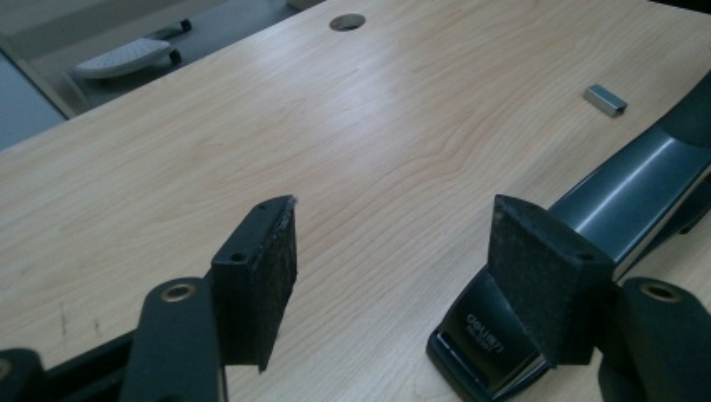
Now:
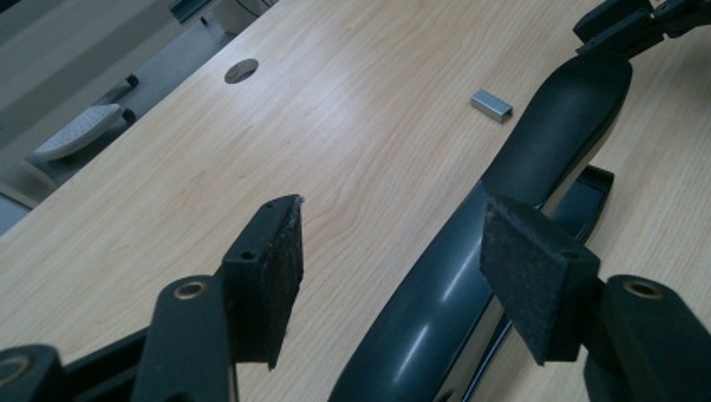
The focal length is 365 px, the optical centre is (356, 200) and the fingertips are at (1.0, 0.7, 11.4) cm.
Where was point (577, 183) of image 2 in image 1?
[705, 182]
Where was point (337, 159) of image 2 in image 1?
[445, 114]
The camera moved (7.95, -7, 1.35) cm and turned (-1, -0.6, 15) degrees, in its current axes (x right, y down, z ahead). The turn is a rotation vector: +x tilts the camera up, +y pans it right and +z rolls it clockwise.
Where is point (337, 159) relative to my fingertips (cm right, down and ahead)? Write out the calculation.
Same point in image 1: (445, 114)
Lens distortion: small
Corrected for the turn = (445, 114) rotated by (1, 0.6, -15) degrees = (423, 86)
Parallax in x = 423 - 337 = 86 px
Pixels from centre = 423 - 356 = 67 px
Depth = (focal length × move right - pixels from centre × move ahead) / parallax = (365 × 7.95 - 67 × 1.35) / 86 = (2901.75 - 90.45) / 86 = 2811.3 / 86 = 32.7 cm
Right of the camera = (x - centre x) × depth / focal length = (337 - 356) × 32.7 / 365 = -1.7 cm
Down from the camera = (y - centre y) × depth / focal length = (159 - 200) × 32.7 / 365 = -3.7 cm
Offset = (right, down, depth) - fingertips = (-1.7, -3.7, 32.7) - (1.0, 0.7, 11.4) = (-2.7, -4.4, 21.3) cm
Between the fingers? no
